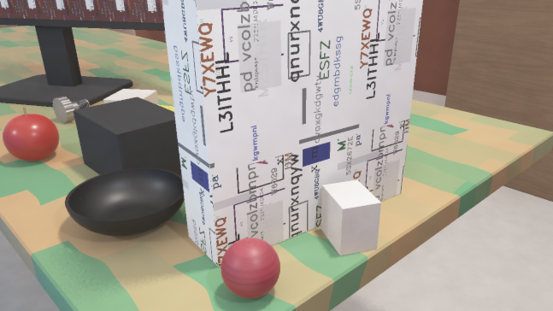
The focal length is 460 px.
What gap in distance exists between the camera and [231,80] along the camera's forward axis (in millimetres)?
322

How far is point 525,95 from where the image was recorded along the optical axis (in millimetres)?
1710

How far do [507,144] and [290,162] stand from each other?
0.366m

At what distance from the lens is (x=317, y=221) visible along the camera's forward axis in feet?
1.370

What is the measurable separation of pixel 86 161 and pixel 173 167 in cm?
11.5

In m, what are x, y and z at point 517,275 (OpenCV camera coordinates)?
(0.710, 0.353, 1.333)

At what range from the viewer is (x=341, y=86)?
0.382m

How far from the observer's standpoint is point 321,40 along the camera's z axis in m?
0.355

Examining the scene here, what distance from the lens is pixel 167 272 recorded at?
0.364m

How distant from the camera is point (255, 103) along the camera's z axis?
33.9 cm

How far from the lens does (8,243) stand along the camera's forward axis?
1549 mm

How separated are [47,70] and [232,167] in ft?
2.187

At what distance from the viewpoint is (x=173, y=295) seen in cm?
33.8

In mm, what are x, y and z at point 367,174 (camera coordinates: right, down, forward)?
(86, 18, 437)

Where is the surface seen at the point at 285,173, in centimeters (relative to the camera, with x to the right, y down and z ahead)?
(0.8, 1.4, 37.7)
